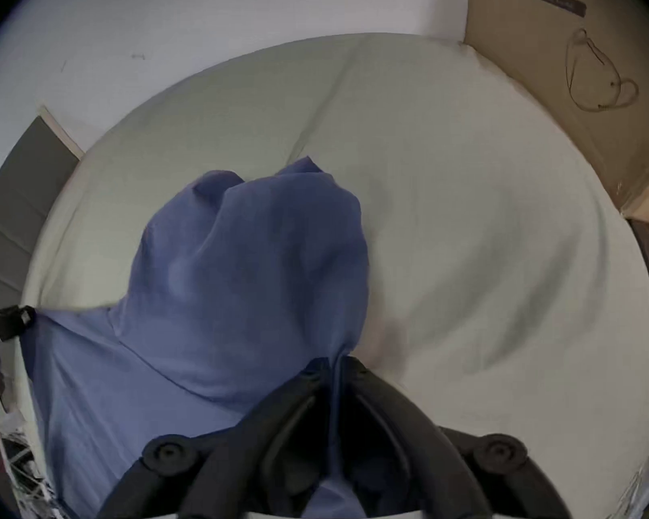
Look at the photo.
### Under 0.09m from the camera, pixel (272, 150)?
No

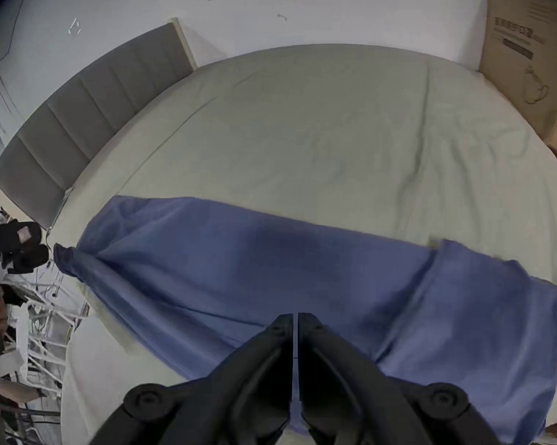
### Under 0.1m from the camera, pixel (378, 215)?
No

